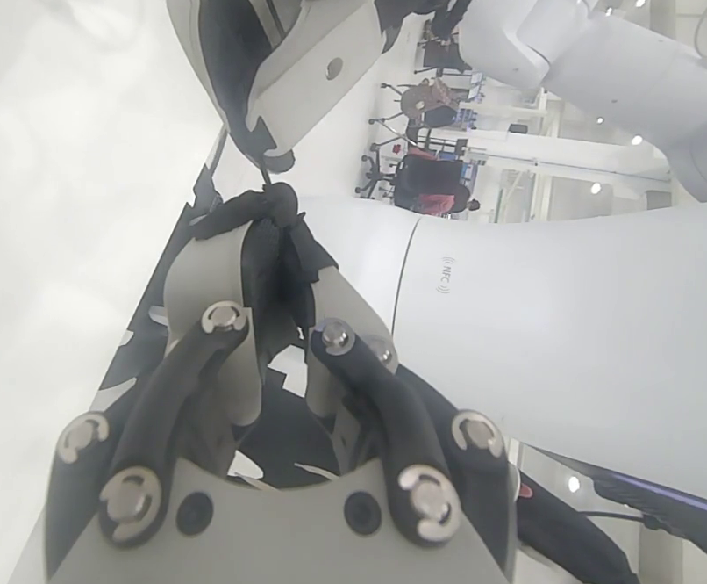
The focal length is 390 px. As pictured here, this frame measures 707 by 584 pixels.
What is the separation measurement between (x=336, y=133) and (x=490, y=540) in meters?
3.222

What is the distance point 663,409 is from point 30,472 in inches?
18.56

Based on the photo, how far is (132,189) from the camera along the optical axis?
11.46 inches

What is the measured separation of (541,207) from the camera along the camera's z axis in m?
4.506

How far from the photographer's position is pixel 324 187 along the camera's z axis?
3070 millimetres

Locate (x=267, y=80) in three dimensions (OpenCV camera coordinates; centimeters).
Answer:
(-2.2, -5.3, 8.8)

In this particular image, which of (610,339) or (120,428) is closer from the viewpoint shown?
(120,428)

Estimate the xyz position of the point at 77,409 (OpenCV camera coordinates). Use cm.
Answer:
(-23.1, 9.6, 30.9)

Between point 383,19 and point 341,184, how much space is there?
3.535m

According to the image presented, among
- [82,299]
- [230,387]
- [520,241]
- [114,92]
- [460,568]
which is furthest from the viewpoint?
[520,241]

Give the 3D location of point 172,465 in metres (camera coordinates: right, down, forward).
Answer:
(-0.031, 0.029, 0.067)

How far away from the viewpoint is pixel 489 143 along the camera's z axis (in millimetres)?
4254

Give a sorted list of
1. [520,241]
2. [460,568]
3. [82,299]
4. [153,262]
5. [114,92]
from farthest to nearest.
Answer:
[520,241], [153,262], [82,299], [114,92], [460,568]

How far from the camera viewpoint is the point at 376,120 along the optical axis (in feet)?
12.974

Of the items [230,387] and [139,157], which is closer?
[230,387]

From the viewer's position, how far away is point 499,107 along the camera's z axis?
13.724ft

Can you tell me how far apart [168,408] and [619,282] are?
387 mm

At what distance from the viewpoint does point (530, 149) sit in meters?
4.259

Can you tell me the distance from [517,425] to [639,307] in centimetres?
13.9

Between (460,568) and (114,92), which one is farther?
(114,92)

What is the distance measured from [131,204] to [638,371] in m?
0.421

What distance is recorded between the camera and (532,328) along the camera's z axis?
377mm

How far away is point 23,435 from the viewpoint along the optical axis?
0.266m
